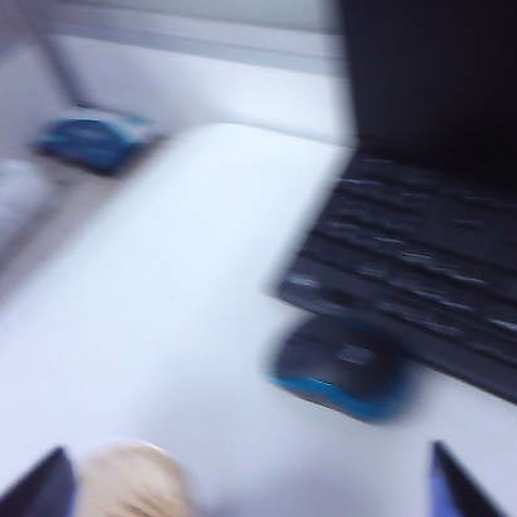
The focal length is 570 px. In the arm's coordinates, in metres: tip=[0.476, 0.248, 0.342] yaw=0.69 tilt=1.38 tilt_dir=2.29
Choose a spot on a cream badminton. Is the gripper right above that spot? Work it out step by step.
Cream badminton: at (133, 491)
Spot straight below the gripper: below the image
Gap right in the image ≈ -0.104 m
Gap up in the image ≈ 0.070 m
Image right, in the arm's axes = (cos(yaw), sin(yaw)) = (cos(0.69), sin(0.69)) = (0.771, 0.637)
Image up, in the arm's axes = (-sin(yaw), cos(yaw)) = (-0.637, 0.771)
Move = gap right × image right + gap up × image up = -0.104 × (0.771, 0.637) + 0.070 × (-0.637, 0.771) = (-0.125, -0.012) m
Target = tip + move = (0.476, 0.248) + (-0.125, -0.012) = (0.351, 0.236) m
Distance to move = √((-0.125)² + (-0.012)²) = 0.126 m
Lined up (within 0.02 m)? 0.126 ≥ 0.02, so no
